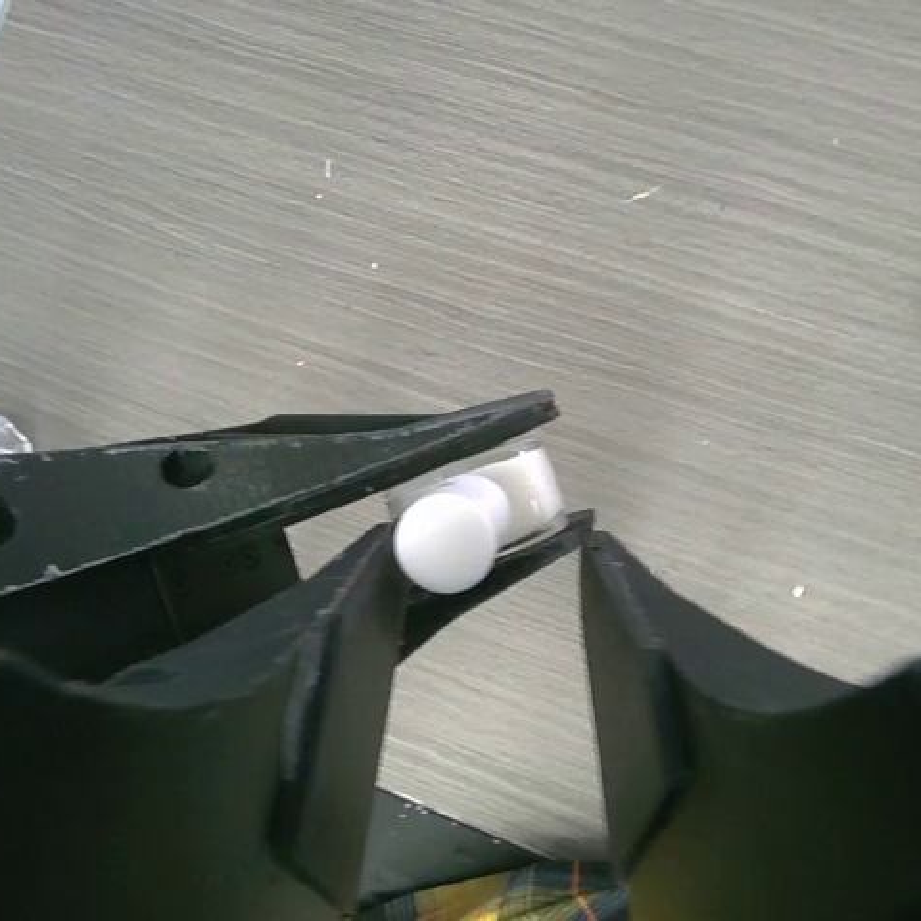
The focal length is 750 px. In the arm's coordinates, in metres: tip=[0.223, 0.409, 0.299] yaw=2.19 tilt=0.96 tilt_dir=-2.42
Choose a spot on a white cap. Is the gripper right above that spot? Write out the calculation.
White cap: at (449, 536)
Where the gripper would land: (483, 550)
Error right in the picture ≈ 0.000 m
Error up in the picture ≈ 0.003 m
Picture right, in the arm's axes = (cos(yaw), sin(yaw)) = (cos(2.19), sin(2.19)) = (-0.580, 0.814)
Picture up, in the arm's axes = (-sin(yaw), cos(yaw)) = (-0.814, -0.580)
Move = error right × picture right + error up × picture up = 0.000 × (-0.580, 0.814) + 0.003 × (-0.814, -0.580) = (-0.002, -0.002) m
Target = tip + move = (0.223, 0.409) + (-0.002, -0.002) = (0.221, 0.407) m
Length of the move = √((-0.002)² + (-0.002)²) = 0.003 m
Lined up (within 0.02 m)? 0.003 < 0.02, so yes
